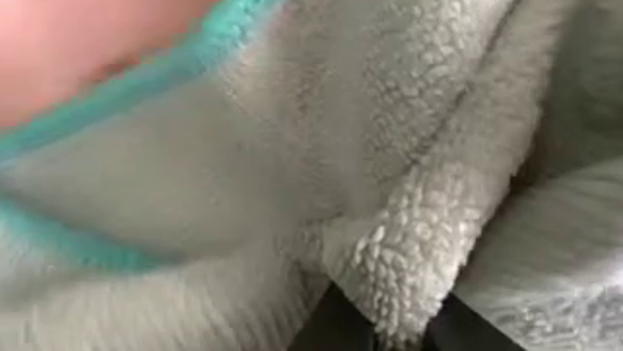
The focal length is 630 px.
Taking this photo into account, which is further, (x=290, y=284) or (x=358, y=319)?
(x=290, y=284)

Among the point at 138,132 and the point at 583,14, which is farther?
the point at 138,132

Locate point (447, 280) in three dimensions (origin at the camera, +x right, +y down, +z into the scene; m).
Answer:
(0.020, 0.015, 0.089)

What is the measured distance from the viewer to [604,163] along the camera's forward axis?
3.94 inches

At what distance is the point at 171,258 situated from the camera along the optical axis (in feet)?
0.41

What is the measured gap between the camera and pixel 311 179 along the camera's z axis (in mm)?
114

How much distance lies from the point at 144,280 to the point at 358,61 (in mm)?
55

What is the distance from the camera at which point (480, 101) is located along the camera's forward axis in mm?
99

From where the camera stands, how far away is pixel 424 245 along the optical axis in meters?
0.09

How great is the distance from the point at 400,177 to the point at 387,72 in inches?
0.68

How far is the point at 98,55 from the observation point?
0.399ft

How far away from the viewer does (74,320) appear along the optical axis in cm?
11.4

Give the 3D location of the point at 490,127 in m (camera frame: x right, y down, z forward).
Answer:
(0.028, -0.008, 0.097)

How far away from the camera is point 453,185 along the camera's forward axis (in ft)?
0.31

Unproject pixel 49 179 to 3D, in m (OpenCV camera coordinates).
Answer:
(-0.051, 0.001, 0.125)

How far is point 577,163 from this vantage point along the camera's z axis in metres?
0.10

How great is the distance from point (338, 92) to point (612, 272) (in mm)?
53

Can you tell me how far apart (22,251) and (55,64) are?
36mm

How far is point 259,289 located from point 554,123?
0.06 m

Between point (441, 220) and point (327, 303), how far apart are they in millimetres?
21

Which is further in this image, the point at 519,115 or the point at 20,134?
the point at 20,134
